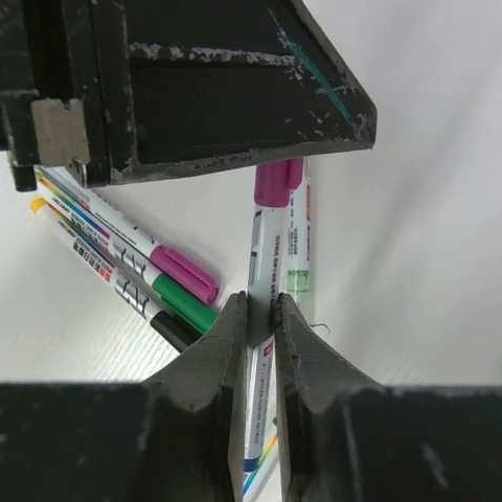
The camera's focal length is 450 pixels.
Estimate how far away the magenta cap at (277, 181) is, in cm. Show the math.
Real span: about 1.3 cm
Edges: (255, 180), (299, 183)
Apparent span = sqrt((299 - 255)^2 + (183 - 180)^2) = 44 px
Depth = focal length * real span / apparent span = 450 * 1.3 / 44 = 13.3 cm
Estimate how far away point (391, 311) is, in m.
0.229
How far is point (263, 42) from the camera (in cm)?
10.8
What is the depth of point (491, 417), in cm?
3.3
